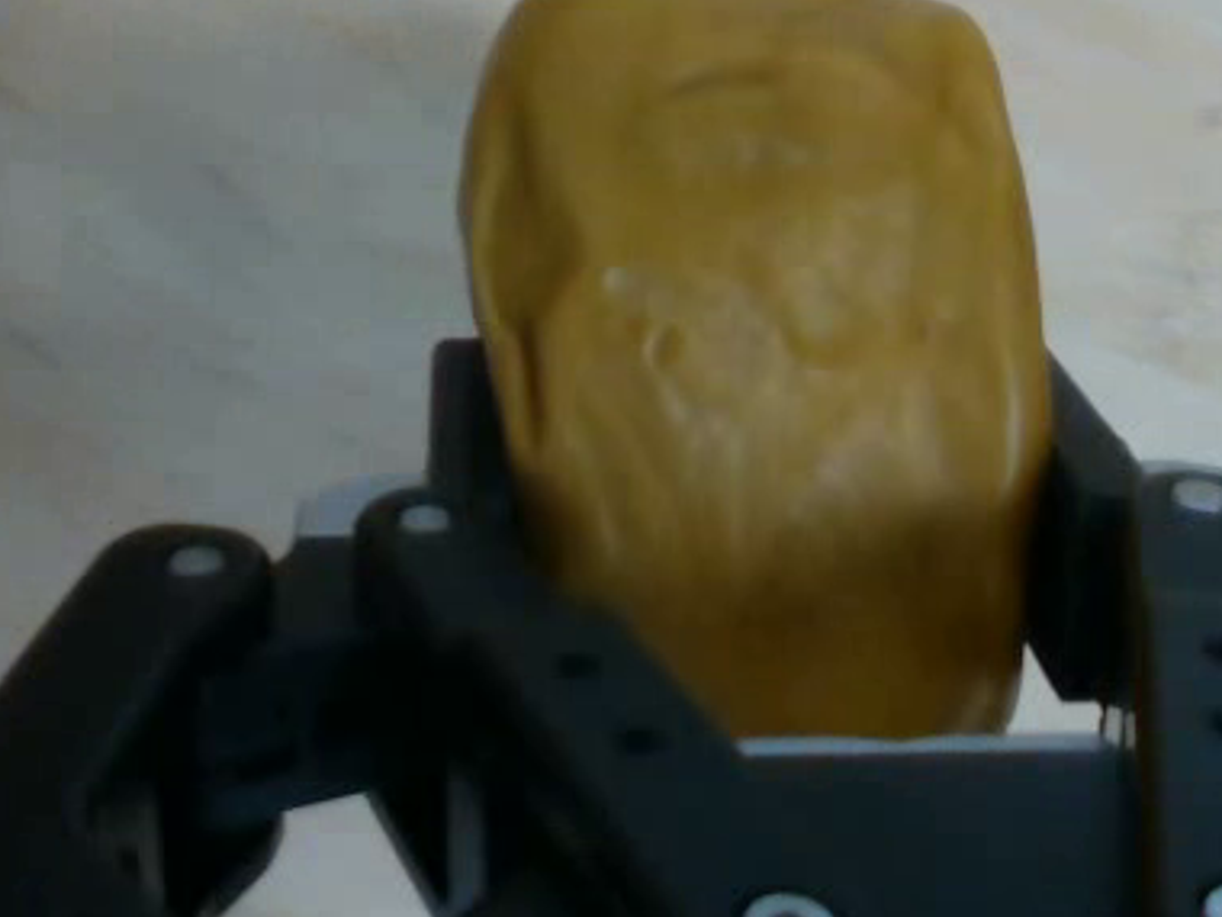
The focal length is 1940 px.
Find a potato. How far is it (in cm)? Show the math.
Location: (760, 329)
Edges: (493, 376), (1039, 310)
Size in pixels = √((1039 − 493)² + (376 − 310)²) = 550 px
Real size ≈ 4.6 cm
Distance from the camera = focal length × real size / size in pixels = 1940 × 4.6 / 550 = 16.2 cm
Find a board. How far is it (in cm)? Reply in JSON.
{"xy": [358, 20], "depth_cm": 27.7}
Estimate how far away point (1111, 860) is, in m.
0.107
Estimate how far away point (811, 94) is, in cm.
16.6
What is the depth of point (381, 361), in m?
0.273
